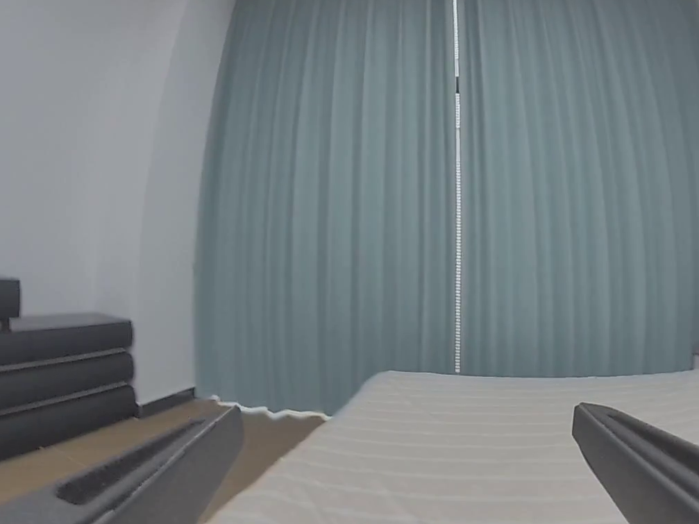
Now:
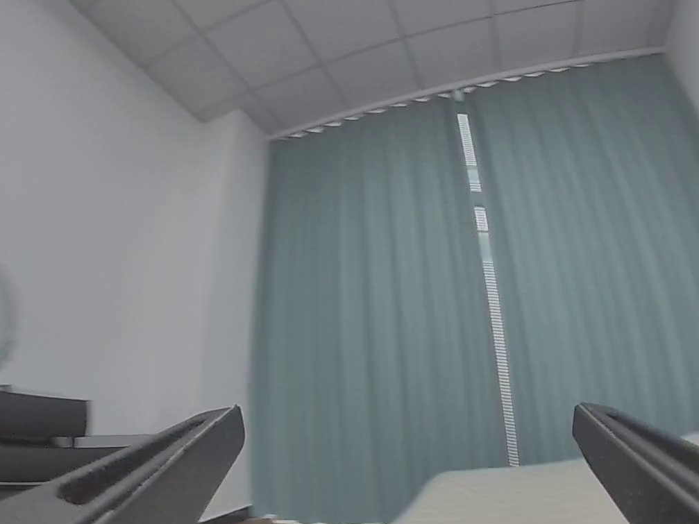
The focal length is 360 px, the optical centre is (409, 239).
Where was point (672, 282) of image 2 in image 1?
[651, 211]
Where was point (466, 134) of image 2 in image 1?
[457, 13]
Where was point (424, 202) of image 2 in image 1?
[398, 79]
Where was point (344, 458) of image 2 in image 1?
[286, 345]
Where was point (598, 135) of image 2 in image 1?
[603, 40]
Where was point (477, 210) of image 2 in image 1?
[456, 98]
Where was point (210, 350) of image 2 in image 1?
[151, 225]
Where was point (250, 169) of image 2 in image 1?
[209, 28]
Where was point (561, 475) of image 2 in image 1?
[506, 393]
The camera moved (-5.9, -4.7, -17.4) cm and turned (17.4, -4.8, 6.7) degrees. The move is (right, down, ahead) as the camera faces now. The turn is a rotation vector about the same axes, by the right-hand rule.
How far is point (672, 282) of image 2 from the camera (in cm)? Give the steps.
In image 1: (651, 211)
Lens distortion: too large to triangulate
Estimated depth: about 173.1 cm
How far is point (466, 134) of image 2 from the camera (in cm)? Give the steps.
In image 1: (457, 13)
Lens distortion: too large to triangulate
Estimated depth: about 246.0 cm
